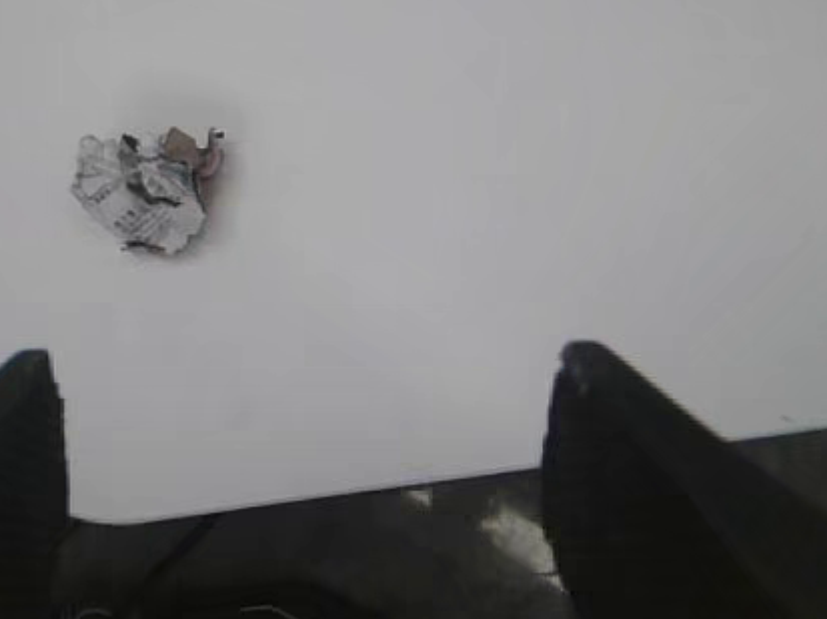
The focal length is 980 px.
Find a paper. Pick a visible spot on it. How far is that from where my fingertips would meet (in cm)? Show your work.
Where the fingertips would meet: pixel (299, 373), depth ≈ 12.1 cm
Paper: pixel (141, 185), depth ≈ 31.2 cm
Forward = object depth − fingertip depth = 31.2 − 12.1 = 19.1 cm
Right of the fingertips ≈ -5.2 cm
Down from the fingertips ≈ -2.0 cm
Total distance = √(forward² + right² + down²) = √(19.1² + (-5.2)² + (-2.0)²) = 19.9 cm
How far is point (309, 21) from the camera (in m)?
0.350
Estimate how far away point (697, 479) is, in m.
0.086
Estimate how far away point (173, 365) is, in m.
0.321
